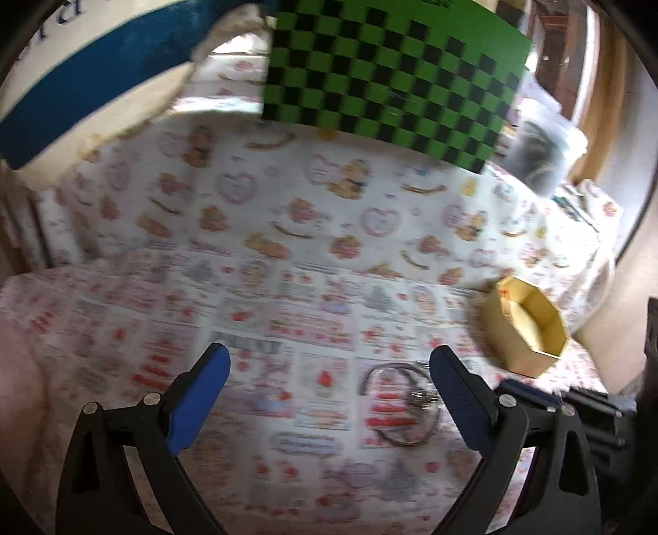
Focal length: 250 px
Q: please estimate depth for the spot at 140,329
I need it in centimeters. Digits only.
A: 16.1
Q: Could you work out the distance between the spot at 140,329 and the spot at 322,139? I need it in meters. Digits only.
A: 0.208
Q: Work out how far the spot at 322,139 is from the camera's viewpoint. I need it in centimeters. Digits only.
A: 17.0
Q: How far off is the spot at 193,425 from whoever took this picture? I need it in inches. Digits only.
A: 2.7
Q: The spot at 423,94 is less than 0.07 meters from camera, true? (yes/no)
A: No.
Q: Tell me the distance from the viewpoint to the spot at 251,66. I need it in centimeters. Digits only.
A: 20.4
